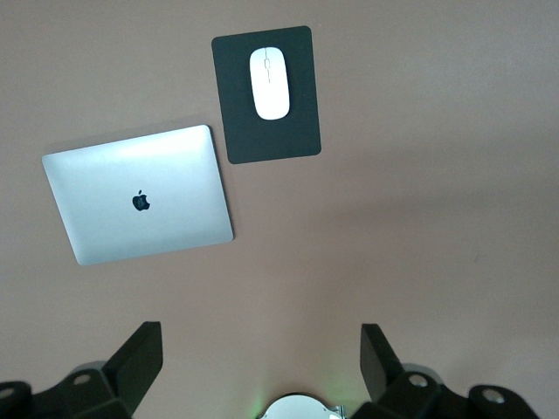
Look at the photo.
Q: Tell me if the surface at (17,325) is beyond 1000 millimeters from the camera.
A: No
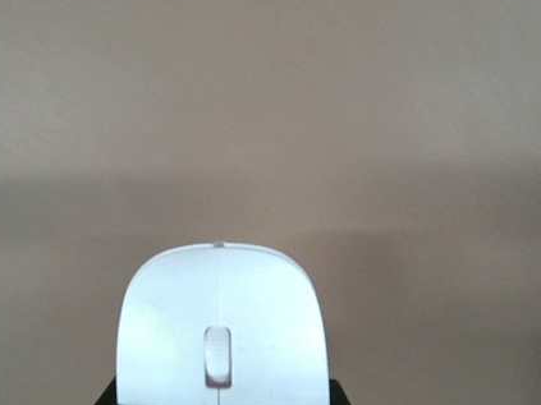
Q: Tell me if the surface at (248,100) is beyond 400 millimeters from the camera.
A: No
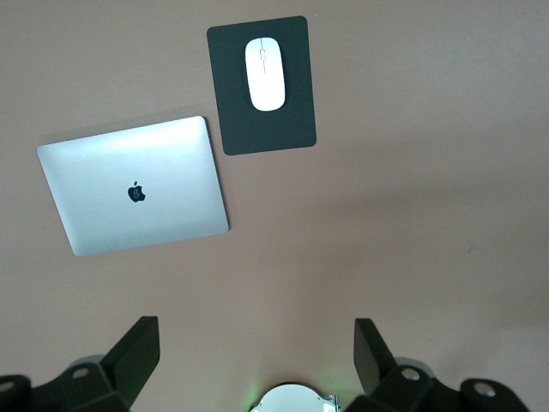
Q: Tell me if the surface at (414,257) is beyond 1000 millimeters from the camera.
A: No
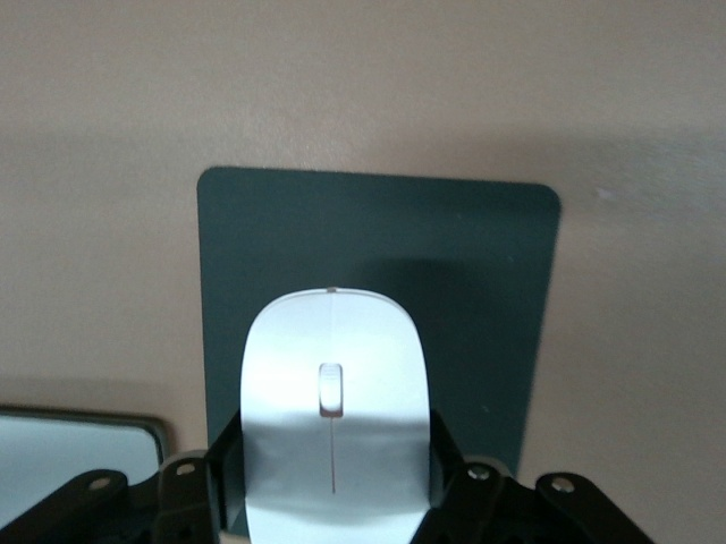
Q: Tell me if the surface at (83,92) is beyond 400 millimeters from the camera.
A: No
